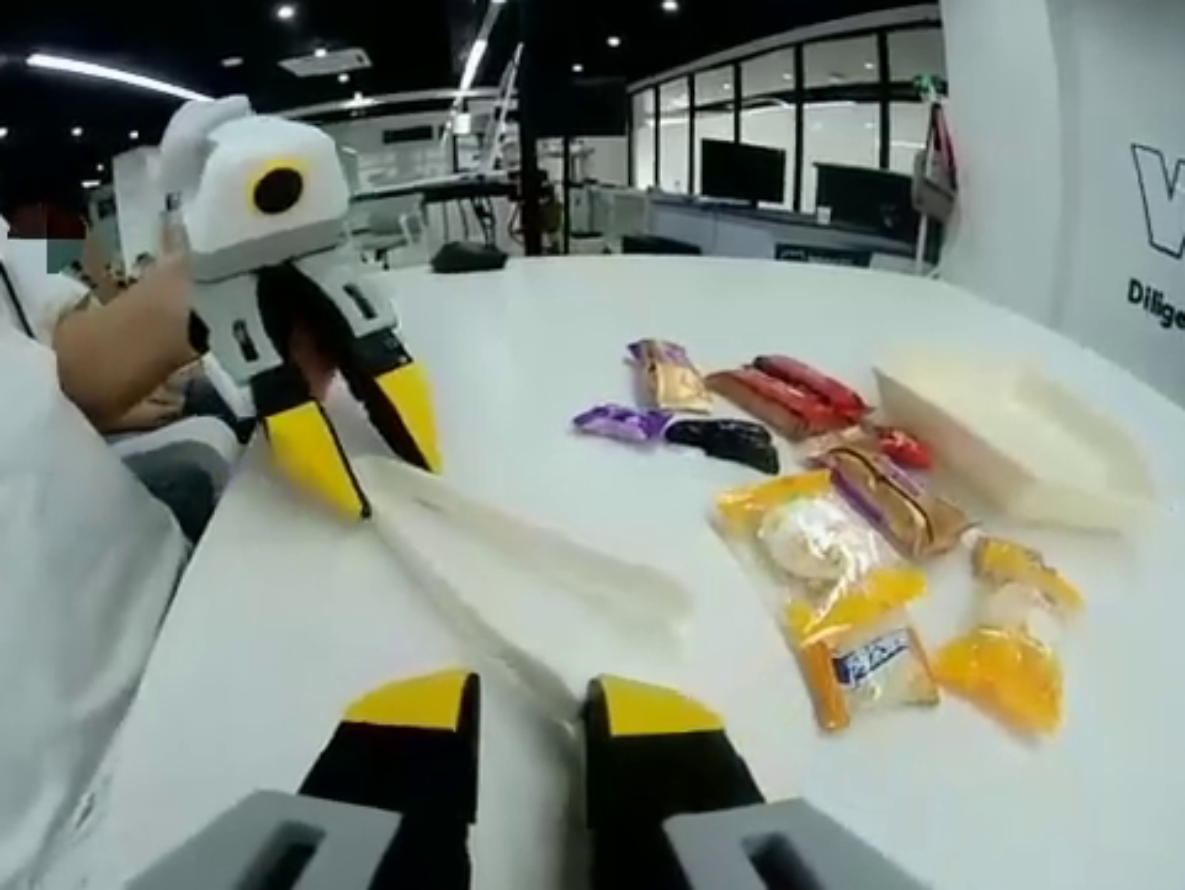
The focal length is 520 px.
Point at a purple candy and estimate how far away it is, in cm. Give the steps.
Location: (617, 422)
Opposite edges: (580, 416), (663, 429)
Apparent span = √((663 − 580)² + (429 − 416)²) = 84 px
Real span ≈ 4.0 cm
Distance = focal length × real span / apparent span = 520 × 4.0 / 84 = 24.8 cm
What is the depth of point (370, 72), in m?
3.99
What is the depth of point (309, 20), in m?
2.88
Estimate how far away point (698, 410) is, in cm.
25.6
